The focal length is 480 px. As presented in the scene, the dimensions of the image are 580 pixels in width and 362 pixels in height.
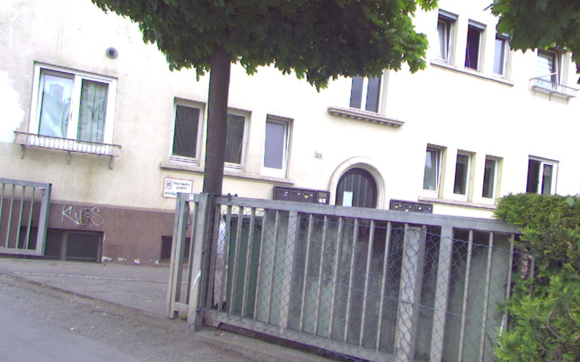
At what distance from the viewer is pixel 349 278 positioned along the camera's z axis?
3.78m

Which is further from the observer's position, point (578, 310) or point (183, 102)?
point (183, 102)

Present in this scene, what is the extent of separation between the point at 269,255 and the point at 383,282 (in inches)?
43.8

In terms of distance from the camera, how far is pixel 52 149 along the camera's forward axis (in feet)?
26.2

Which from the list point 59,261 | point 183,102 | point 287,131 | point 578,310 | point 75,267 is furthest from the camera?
point 287,131

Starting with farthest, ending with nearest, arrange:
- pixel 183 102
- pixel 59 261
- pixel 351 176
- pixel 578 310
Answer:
pixel 351 176
pixel 183 102
pixel 59 261
pixel 578 310

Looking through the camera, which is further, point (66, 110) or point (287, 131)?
point (287, 131)

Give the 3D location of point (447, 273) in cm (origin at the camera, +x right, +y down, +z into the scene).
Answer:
(110, 62, 325)

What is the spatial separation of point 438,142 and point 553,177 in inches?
152

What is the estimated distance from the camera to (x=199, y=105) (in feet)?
29.9

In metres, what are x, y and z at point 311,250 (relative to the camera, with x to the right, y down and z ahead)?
(0.18, 0.55, 3.92)

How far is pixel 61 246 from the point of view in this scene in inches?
329

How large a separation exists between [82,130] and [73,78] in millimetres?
826

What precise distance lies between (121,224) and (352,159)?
4.54m

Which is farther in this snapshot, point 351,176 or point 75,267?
point 351,176

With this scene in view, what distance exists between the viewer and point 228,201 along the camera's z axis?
4.43 metres

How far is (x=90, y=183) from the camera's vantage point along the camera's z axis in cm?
832

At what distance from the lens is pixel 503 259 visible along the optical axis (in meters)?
3.15

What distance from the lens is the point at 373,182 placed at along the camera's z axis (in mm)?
10283

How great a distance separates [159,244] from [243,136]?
97.6 inches

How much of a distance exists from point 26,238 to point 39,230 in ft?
0.79

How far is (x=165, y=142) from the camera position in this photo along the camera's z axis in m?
8.74

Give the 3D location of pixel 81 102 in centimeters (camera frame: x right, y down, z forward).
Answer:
(-345, -125, 848)
